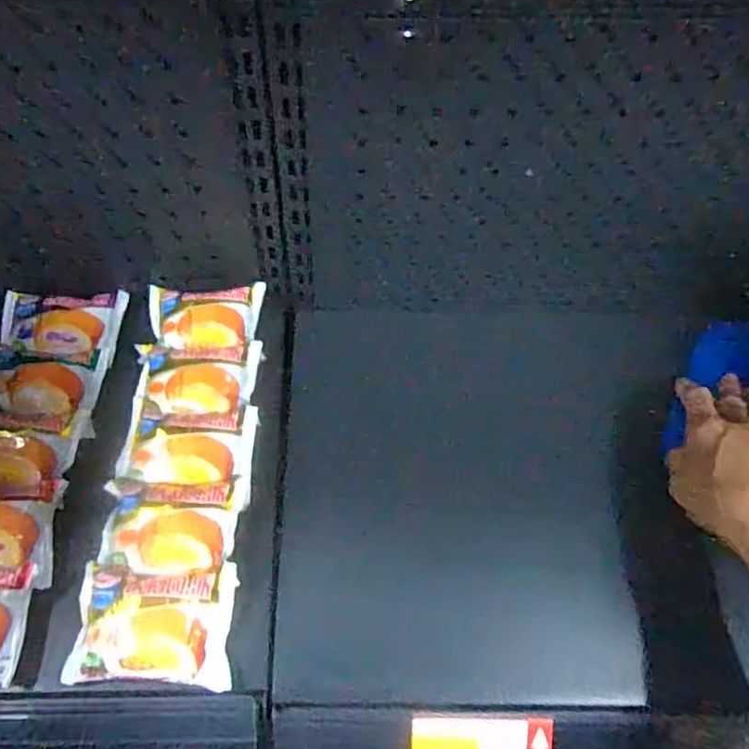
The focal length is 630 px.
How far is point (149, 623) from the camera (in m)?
0.405
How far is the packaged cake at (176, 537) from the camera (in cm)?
45.9
